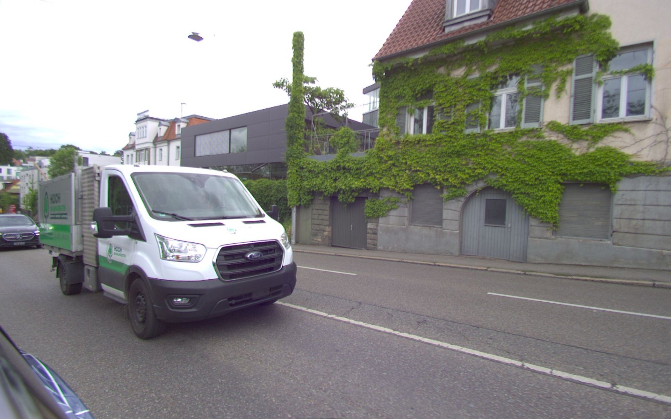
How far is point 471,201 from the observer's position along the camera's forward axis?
11177 millimetres

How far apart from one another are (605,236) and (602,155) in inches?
78.8

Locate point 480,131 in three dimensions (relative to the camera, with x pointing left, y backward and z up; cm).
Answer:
(-462, -1078, 231)

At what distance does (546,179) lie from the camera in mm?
9516

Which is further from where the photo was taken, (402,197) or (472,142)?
(402,197)

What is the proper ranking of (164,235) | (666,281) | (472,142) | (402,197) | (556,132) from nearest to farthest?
1. (164,235)
2. (666,281)
3. (556,132)
4. (472,142)
5. (402,197)

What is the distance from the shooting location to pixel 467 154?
10967mm

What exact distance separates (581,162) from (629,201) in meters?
1.37

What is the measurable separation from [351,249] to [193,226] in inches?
378

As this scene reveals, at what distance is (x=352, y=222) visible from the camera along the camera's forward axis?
47.1 feet

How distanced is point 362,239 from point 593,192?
7622mm

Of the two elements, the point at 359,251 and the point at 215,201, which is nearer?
the point at 215,201

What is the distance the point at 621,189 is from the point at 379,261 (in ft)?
21.3

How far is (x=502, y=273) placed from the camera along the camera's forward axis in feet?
28.2

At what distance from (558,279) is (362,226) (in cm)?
738

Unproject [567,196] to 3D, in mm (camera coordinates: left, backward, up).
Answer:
(-6426, -9452, 318)

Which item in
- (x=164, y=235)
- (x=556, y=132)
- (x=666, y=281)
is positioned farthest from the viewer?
(x=556, y=132)

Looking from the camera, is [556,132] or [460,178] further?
[460,178]

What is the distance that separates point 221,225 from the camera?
5197 millimetres

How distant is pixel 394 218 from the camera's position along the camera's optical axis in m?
12.8

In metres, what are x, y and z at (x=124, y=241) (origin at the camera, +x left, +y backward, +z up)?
(2.64, -4.47, -0.41)

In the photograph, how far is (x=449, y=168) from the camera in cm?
1132

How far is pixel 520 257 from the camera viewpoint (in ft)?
33.5
